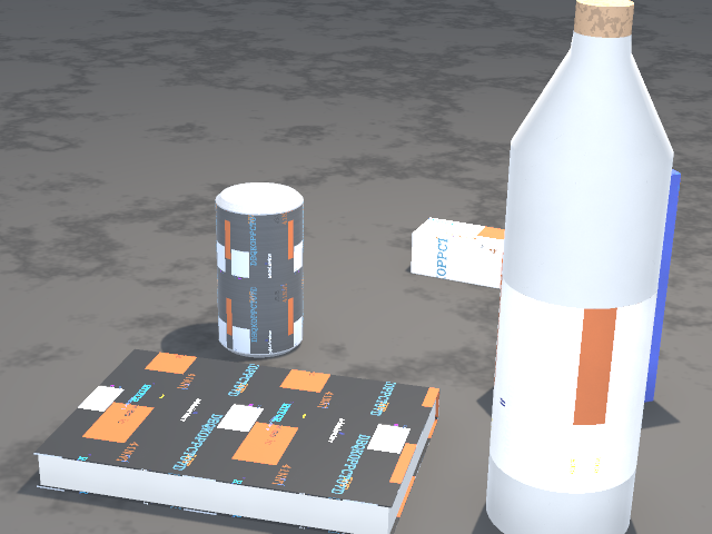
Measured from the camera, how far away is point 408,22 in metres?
2.232

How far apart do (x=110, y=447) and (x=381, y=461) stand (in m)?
0.168

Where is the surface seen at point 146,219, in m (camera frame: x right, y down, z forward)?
(-0.208, -0.047, 1.236)

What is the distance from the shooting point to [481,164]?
1.436m

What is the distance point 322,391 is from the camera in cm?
85.1

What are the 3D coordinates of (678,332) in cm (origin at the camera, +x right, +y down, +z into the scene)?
(26.4, 5.3, 101.2)

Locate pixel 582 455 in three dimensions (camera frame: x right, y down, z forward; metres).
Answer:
(0.128, 0.106, 0.698)

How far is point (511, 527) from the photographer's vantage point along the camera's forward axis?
0.732m

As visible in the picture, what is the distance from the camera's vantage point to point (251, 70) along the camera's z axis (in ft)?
6.074

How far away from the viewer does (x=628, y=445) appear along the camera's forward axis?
71.0 cm

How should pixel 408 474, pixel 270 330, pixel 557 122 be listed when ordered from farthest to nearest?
pixel 270 330
pixel 408 474
pixel 557 122

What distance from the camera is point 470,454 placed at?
82.4 cm

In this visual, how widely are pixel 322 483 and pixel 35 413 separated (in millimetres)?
239

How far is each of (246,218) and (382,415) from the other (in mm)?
187

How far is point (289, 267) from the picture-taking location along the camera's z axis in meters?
0.932

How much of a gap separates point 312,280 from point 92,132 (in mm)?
538

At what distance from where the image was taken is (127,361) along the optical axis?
2.914 feet

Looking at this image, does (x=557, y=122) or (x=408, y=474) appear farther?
(x=408, y=474)

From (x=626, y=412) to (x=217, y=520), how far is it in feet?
0.823

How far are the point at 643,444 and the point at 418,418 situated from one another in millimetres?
157

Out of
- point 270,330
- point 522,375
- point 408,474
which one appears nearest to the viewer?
point 522,375

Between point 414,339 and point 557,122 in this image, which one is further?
point 414,339
